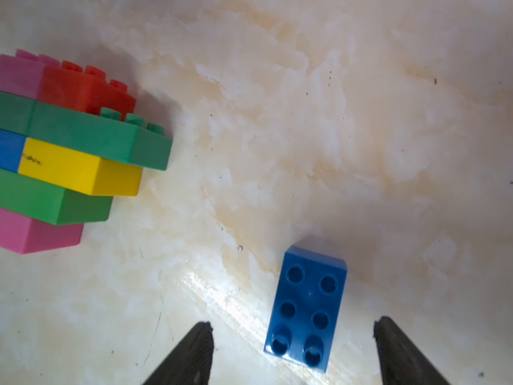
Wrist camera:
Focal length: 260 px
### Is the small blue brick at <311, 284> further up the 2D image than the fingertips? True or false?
True

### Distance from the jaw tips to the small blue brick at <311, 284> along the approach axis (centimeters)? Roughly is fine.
3cm

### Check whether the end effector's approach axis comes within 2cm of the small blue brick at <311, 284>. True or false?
True

